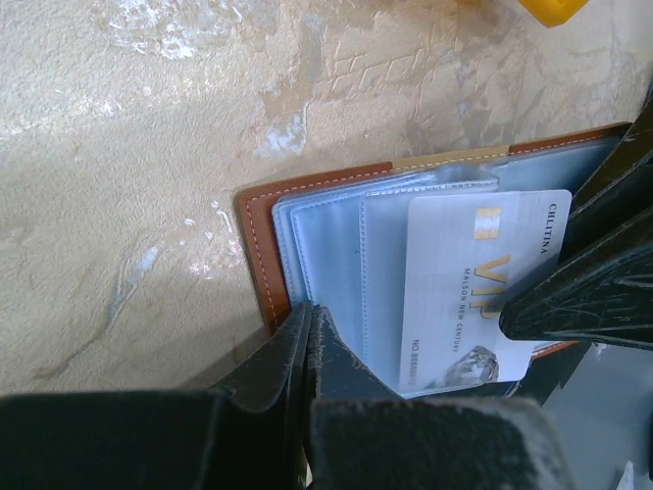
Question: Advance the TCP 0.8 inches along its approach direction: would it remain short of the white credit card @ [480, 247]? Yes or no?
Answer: No.

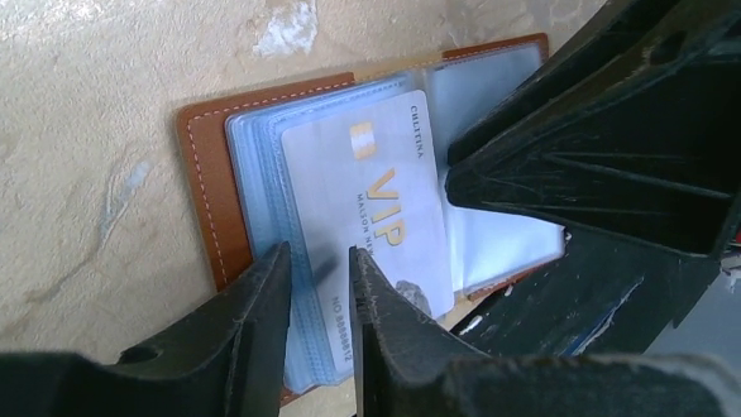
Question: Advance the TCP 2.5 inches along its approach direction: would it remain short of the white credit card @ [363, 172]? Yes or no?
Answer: No.

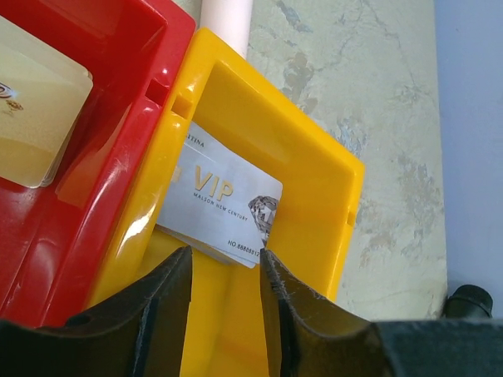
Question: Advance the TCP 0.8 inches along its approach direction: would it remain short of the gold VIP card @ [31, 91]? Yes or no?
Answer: Yes.

